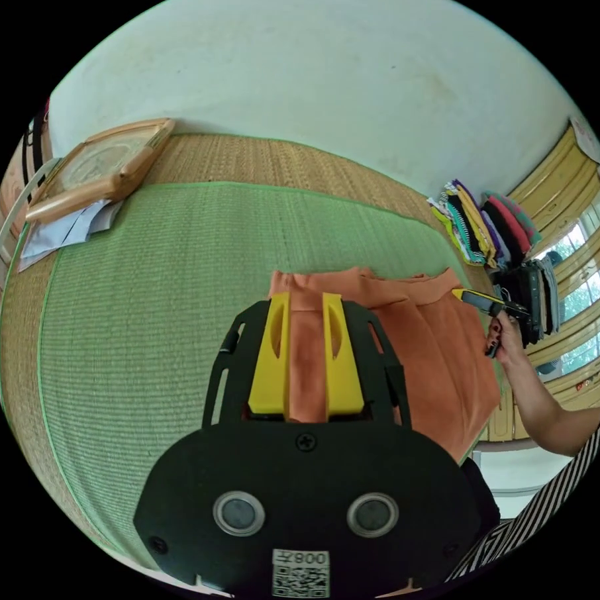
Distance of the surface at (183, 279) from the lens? about 290 mm
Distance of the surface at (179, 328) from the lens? about 260 mm
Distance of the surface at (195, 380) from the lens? about 240 mm
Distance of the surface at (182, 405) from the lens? about 218 mm
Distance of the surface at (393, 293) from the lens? about 366 mm
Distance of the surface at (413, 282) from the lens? about 440 mm
